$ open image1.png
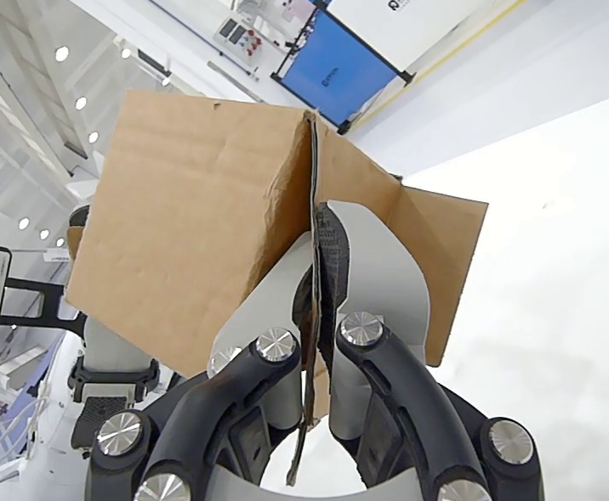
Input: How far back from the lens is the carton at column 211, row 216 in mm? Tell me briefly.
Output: Around 135 mm.
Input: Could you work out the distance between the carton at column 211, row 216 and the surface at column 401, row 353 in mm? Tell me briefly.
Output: 79 mm or so.
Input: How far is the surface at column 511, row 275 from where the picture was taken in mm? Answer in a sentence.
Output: I'd say 400 mm.
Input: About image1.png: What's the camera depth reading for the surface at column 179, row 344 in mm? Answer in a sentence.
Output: It's roughly 142 mm from the lens.
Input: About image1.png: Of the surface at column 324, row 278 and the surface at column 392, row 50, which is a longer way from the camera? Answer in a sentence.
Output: The surface at column 392, row 50 is the farther one.
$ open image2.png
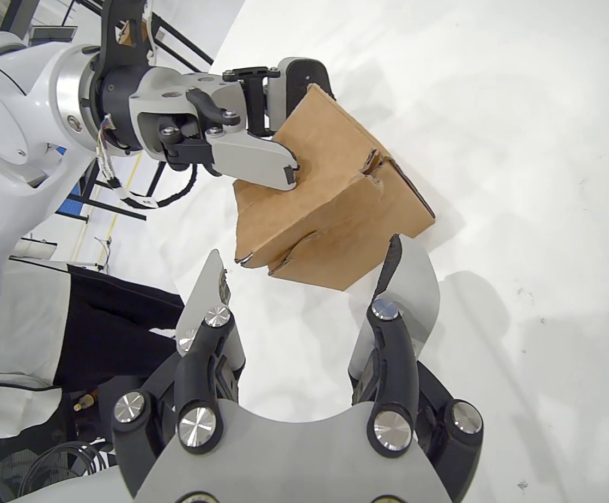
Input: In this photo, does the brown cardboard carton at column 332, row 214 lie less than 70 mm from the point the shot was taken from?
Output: No
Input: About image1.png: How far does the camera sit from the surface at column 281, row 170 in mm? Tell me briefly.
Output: Roughly 123 mm from the viewpoint.
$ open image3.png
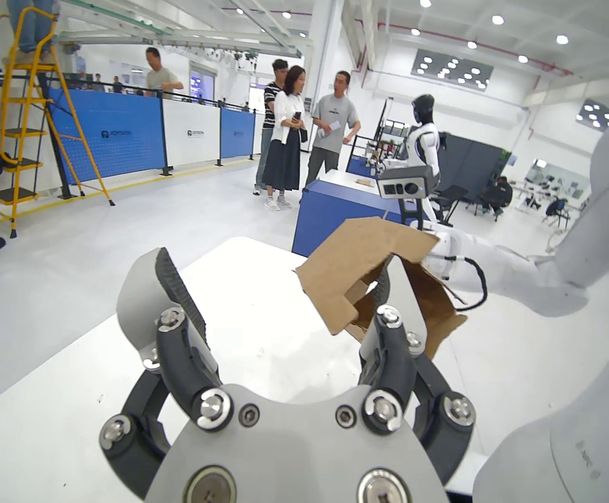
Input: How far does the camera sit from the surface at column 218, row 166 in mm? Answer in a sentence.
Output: It's about 4402 mm away.
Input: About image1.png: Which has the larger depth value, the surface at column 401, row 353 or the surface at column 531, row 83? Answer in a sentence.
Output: The surface at column 531, row 83, it's more distant.
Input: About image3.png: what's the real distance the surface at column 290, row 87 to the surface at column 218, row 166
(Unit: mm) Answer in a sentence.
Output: That's roughly 2523 mm.
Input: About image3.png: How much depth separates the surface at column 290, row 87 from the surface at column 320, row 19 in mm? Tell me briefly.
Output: Around 2053 mm, I think.
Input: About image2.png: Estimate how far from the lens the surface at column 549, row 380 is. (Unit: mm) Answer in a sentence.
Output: The camera is 116 mm from the surface at column 549, row 380.
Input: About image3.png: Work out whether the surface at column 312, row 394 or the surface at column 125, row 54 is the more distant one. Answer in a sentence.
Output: The surface at column 125, row 54 lies farther out.
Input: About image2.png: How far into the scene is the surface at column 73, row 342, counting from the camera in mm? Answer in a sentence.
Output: It's 594 mm away.
